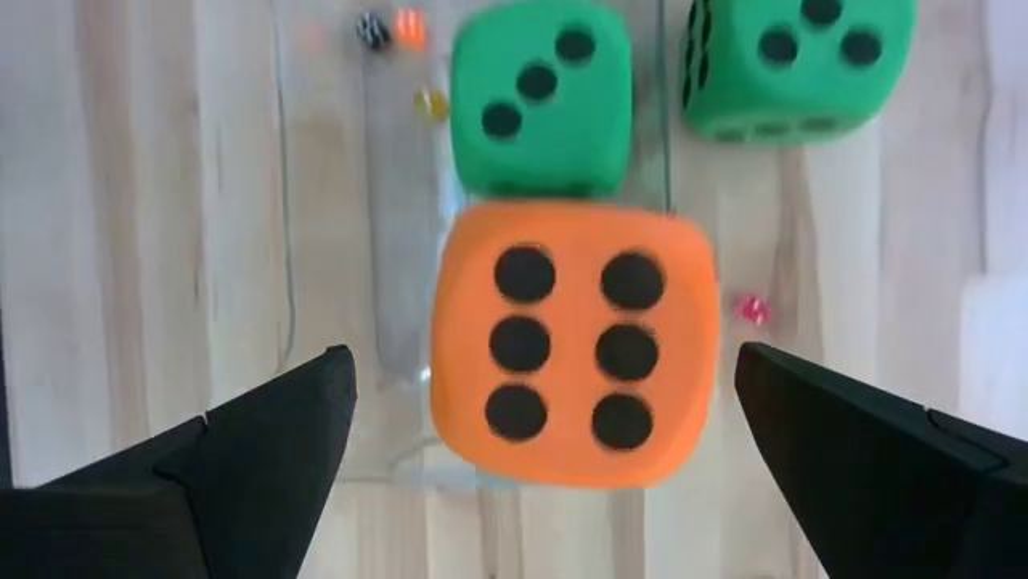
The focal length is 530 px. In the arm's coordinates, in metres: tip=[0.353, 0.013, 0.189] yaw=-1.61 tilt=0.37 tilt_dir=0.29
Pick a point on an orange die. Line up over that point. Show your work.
Orange die: at (575, 314)
Spot straight below the gripper: (562, 356)
Offset right in the picture: about 0.004 m
Offset up in the picture: about 0.011 m
Picture right, in the arm's axes = (cos(yaw), sin(yaw)) = (cos(-1.61), sin(-1.61)) = (-0.039, -0.999)
Picture up, in the arm's axes = (-sin(yaw), cos(yaw)) = (0.999, -0.039)
Move = offset right * picture right + offset up * picture up = 0.004 * (-0.039, -0.999) + 0.011 * (0.999, -0.039) = (0.011, -0.004) m
New position = tip + move = (0.353, 0.013) + (0.011, -0.004) = (0.364, 0.009) m
Length of the move = sqrt(0.011^2 + (-0.004)^2) = 0.012 m
Lined up already (within 0.02 m)? 0.012 < 0.02, so yes
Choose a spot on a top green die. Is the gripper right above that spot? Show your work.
Top green die: at (540, 73)
Spot straight below the gripper: (562, 356)
Offset right in the picture: about -0.011 m
Offset up in the picture: about 0.108 m
Picture right, in the arm's axes = (cos(yaw), sin(yaw)) = (cos(-1.61), sin(-1.61)) = (-0.039, -0.999)
Picture up, in the arm's axes = (-sin(yaw), cos(yaw)) = (0.999, -0.039)
Move = offset right * picture right + offset up * picture up = -0.011 * (-0.039, -0.999) + 0.108 * (0.999, -0.039) = (0.108, 0.007) m
New position = tip + move = (0.353, 0.013) + (0.108, 0.007) = (0.461, 0.020) m
Length of the move = sqrt(0.108^2 + 0.007^2) = 0.108 m
Lined up (within 0.02 m)? 0.108 >= 0.02, so no
